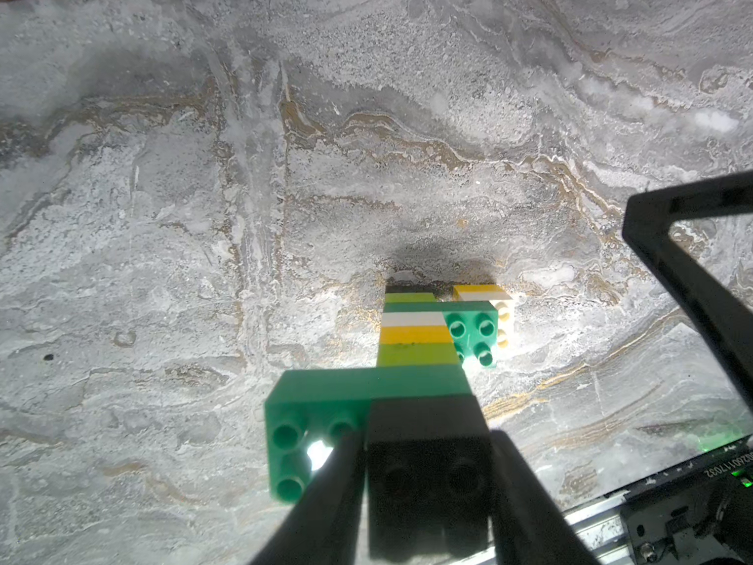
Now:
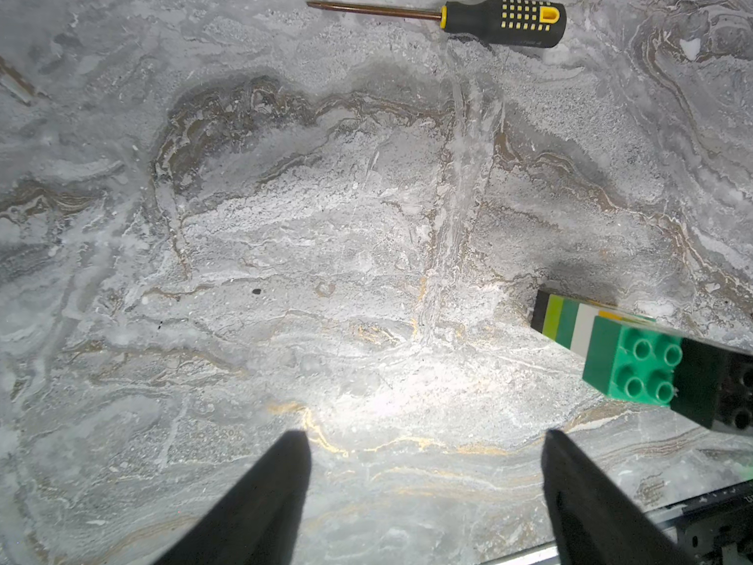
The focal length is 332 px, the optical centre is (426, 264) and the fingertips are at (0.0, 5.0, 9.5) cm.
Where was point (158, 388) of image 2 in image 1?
out of view
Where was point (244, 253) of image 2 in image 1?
[20, 319]
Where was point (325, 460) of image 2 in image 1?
[183, 512]
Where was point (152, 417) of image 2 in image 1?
out of view
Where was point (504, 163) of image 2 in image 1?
[302, 141]
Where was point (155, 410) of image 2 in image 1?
out of view
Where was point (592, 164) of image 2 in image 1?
[424, 112]
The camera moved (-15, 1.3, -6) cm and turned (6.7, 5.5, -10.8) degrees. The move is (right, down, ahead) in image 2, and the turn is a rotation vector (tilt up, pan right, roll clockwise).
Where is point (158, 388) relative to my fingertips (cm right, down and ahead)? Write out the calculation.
Match in image 1: out of view, so can't triangulate
Depth by eye ≈ 24.1 cm
Right of the camera ≈ -19.5 cm
Down from the camera ≈ 8.5 cm
Offset = (right, down, depth) − fingertips = (-19.5, 8.5, 24.1) − (0.0, 5.0, 9.5) = (-19.5, 3.5, 14.6) cm
If I closed now, would that point be between the fingertips? no
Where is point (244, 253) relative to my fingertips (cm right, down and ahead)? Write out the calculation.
Match in image 1: (20, 319)
Lens distortion: small
Without the rotation = (20, 319) rotated by (-6.7, -5.5, 10.8) degrees = (-85, 277)
Parallax in x = -85 − 244 = -329 px
Pixels from centre = -85 − 426 = -511 px
Depth = (focal length × move right − pixels from centre × move ahead) ÷ parallax = (332 × (-15) − (-511) × (-6)) ÷ (-329) = (-4980 − 3066) ÷ (-329) = -8046 ÷ (-329) = 24.5 cm
Right of the camera = (x − centre x) × depth ÷ focal length = (244 − 426) × 24.5 ÷ 332 = -13.4 cm
Down from the camera = (y − centre y) × depth ÷ focal length = (253 − 264) × 24.5 ÷ 332 = -0.8 cm
Offset = (right, down, depth) − fingertips = (-13.4, -0.8, 24.5) − (0.0, 5.0, 9.5) = (-13.4, -5.8, 15.0) cm
If I closed now, would that point be between the fingertips? no
